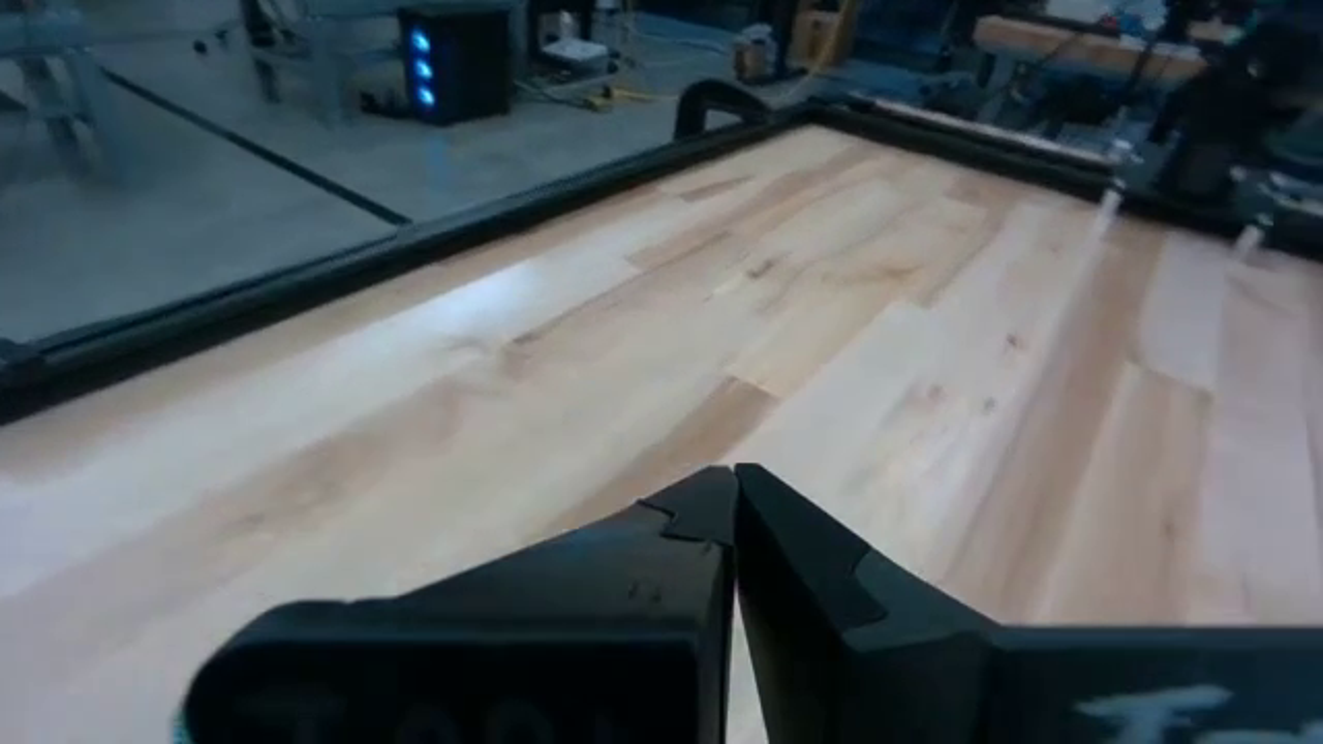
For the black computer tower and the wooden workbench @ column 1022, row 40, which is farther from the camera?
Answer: the black computer tower
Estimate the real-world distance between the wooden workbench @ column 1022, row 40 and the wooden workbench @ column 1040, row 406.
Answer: 1.926 metres
